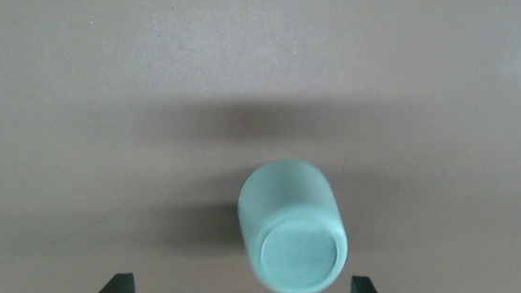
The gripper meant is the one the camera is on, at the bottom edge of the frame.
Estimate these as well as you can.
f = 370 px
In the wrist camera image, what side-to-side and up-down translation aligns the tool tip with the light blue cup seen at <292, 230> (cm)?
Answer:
Needs 2.3 centimeters right and 1.3 centimeters up to point at the light blue cup seen at <292, 230>.
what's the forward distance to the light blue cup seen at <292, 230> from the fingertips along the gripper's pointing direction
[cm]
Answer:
Approximately 3.7 centimeters.
